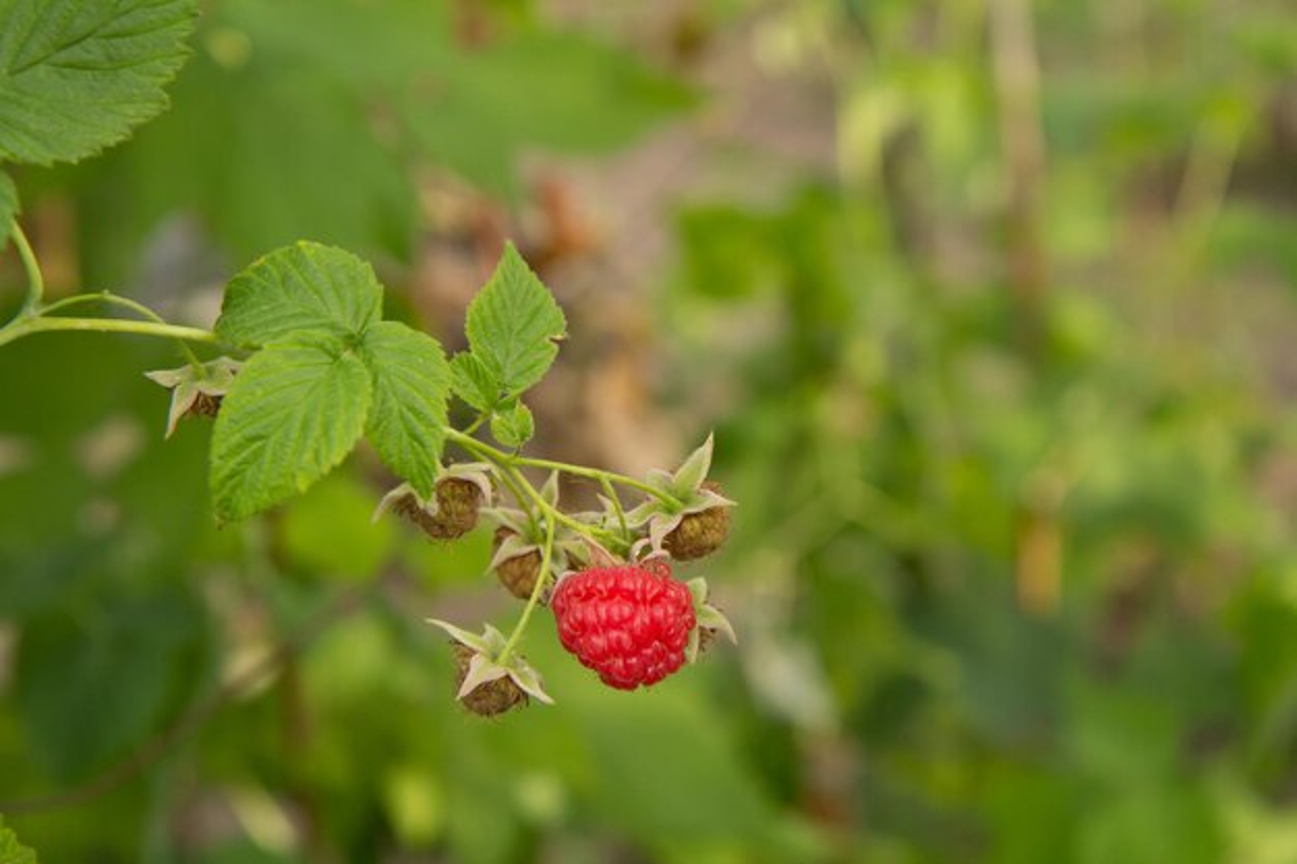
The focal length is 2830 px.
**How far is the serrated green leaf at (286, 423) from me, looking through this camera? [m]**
0.364 meters

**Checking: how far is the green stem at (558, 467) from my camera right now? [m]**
0.377 meters

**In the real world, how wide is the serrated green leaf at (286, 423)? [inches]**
0.7 inches

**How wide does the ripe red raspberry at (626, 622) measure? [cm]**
1.9 centimeters

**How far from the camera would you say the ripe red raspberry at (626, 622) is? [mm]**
376 millimeters

